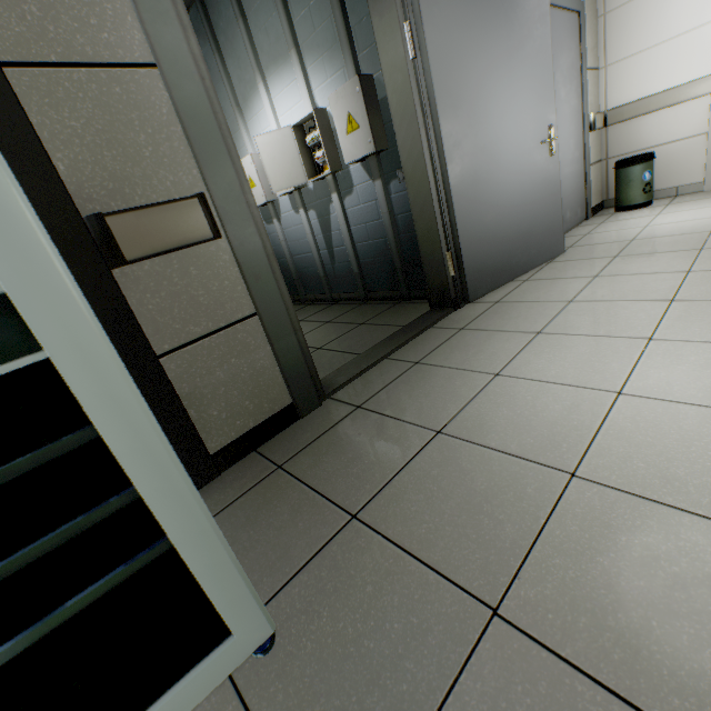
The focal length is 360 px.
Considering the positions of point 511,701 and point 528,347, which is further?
point 528,347

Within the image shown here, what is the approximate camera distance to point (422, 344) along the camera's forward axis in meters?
2.35

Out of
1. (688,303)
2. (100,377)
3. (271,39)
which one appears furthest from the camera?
(271,39)

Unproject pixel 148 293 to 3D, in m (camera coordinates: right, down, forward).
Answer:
(-0.82, -0.24, 1.40)

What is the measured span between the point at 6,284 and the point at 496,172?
2897 mm

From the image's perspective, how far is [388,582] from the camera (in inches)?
37.6

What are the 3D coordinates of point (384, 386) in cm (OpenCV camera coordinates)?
(16, 17, 197)

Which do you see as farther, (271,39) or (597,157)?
(597,157)

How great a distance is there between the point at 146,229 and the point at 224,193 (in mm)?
373

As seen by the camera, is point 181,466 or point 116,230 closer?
point 181,466

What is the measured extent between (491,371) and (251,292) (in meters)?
1.23

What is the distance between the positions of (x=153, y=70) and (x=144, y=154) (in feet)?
1.03

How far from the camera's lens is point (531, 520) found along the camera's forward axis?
100cm

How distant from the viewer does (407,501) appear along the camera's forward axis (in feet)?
3.90

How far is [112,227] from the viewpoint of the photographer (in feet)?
4.09

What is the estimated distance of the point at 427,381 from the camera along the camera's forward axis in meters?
1.89

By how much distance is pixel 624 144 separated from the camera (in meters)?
4.38

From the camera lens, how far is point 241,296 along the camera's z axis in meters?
1.65

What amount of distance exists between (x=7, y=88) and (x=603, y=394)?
7.44ft

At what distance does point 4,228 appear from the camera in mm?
521

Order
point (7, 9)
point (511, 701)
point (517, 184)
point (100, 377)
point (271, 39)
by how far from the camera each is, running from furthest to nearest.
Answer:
1. point (271, 39)
2. point (517, 184)
3. point (7, 9)
4. point (511, 701)
5. point (100, 377)

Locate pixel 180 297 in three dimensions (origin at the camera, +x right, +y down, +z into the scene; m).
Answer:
(-0.73, -0.24, 1.48)

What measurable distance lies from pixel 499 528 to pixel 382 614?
1.29ft
